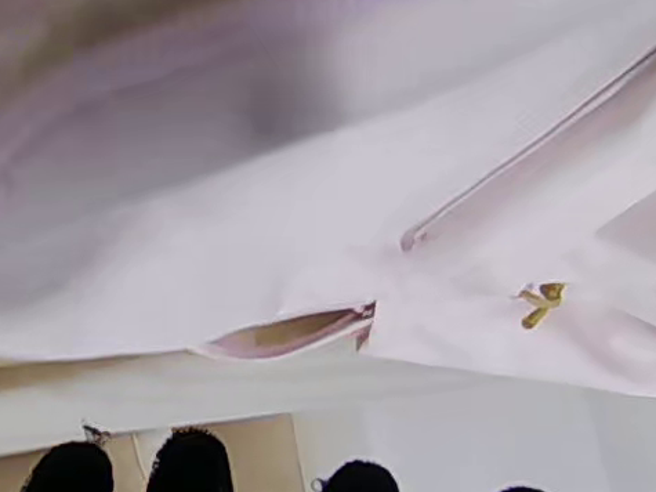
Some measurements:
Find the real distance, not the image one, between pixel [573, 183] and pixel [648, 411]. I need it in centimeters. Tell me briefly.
Estimated: 32.5 cm.
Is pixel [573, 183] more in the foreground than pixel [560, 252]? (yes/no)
yes
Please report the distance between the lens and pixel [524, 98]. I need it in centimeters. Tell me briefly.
Roughly 24.4 cm from the viewpoint.
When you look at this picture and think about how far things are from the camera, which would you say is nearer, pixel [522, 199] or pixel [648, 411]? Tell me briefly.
Pixel [522, 199] sits closer.
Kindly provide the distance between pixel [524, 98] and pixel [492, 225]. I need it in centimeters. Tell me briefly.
Best guess: 7.0 cm.
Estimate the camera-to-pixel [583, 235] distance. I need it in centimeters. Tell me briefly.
About 31.6 cm from the camera.
